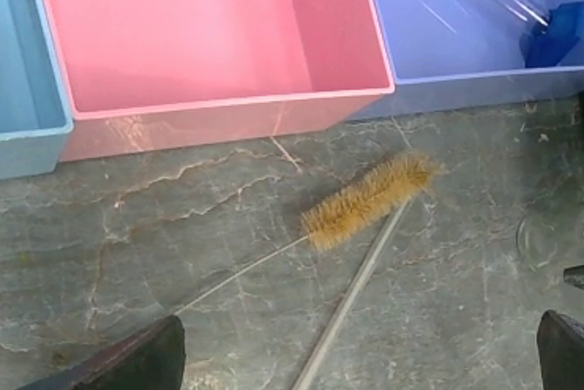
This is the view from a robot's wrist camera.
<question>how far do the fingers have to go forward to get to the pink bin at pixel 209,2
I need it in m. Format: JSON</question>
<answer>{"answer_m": 0.233}</answer>
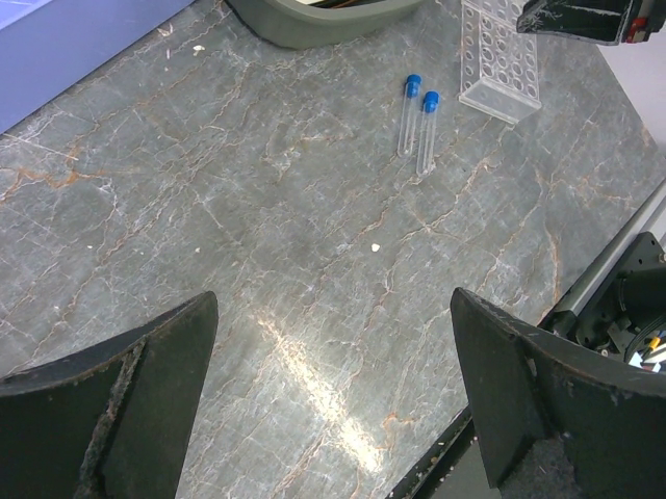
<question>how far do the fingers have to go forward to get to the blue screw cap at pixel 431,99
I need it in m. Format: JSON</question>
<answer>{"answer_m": 0.266}</answer>
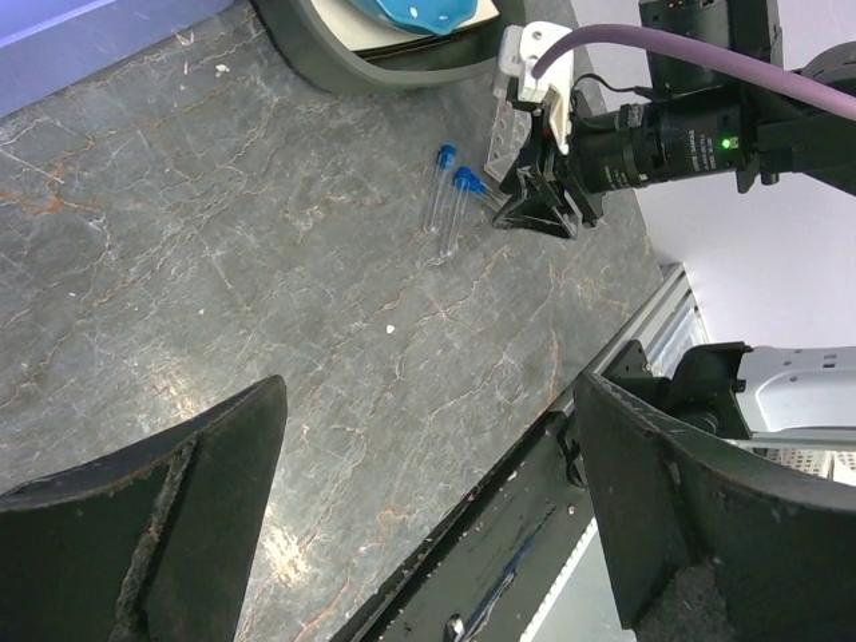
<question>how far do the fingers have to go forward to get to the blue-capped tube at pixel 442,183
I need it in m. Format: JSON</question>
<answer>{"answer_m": 0.296}</answer>
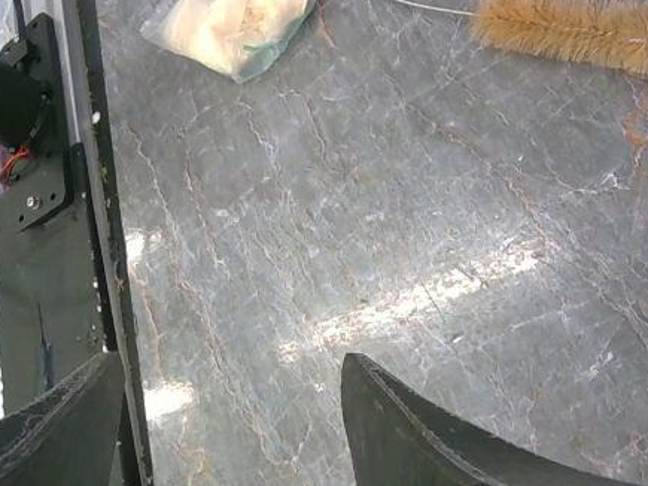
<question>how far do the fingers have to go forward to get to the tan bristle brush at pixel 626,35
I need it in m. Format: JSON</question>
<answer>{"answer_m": 0.149}</answer>
